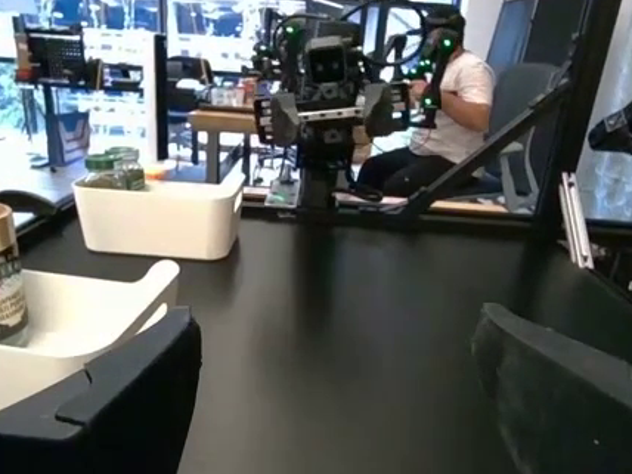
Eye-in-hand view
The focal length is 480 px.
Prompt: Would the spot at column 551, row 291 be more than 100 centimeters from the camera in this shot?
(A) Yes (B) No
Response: (B) No

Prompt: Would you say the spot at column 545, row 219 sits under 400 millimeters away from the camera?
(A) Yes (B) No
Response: (B) No

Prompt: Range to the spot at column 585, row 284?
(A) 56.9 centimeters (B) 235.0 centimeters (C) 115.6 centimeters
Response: (A) 56.9 centimeters

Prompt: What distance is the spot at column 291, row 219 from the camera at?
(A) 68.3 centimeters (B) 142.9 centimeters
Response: (A) 68.3 centimeters

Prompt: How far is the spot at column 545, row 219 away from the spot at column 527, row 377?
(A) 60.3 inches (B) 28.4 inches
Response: (B) 28.4 inches

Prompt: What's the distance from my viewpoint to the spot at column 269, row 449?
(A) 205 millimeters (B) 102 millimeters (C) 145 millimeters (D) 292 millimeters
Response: (D) 292 millimeters

